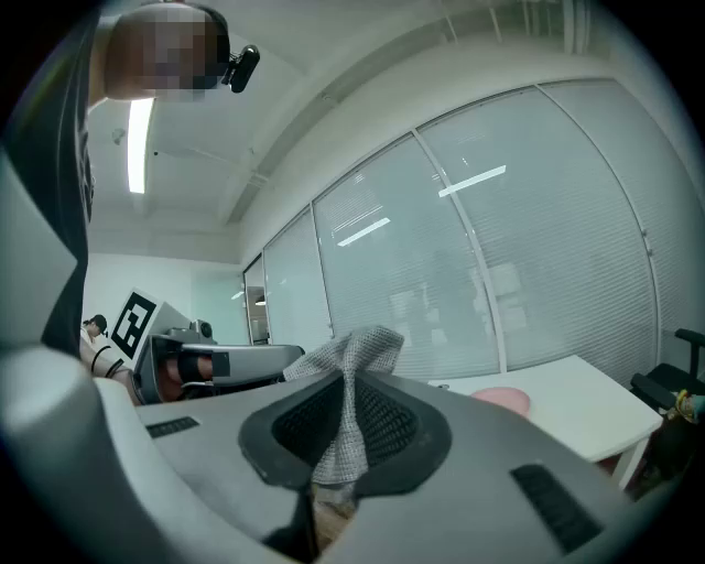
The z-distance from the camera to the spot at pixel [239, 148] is 4.9 feet.
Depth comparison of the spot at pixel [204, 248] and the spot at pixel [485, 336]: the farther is the spot at pixel [204, 248].
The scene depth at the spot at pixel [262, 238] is 6.6 feet.
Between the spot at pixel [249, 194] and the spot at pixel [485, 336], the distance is 10.7 feet.
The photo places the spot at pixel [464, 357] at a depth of 2.4 feet.
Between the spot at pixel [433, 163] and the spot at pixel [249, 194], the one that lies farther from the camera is the spot at pixel [249, 194].
